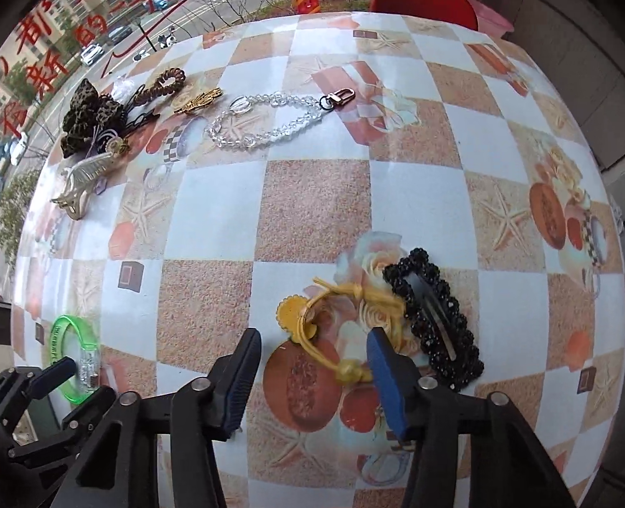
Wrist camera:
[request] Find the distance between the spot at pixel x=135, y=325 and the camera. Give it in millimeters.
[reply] Roughly 137 mm from the viewpoint.
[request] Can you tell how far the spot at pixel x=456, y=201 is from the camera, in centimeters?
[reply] It's roughly 13.7 cm from the lens.
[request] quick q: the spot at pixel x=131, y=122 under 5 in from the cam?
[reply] no
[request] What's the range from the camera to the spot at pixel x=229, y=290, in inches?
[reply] Approximately 5.4 in.
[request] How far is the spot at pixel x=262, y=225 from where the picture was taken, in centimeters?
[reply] 14.5 cm from the camera.
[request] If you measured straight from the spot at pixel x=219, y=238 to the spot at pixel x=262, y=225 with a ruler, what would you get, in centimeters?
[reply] About 2.7 cm apart.
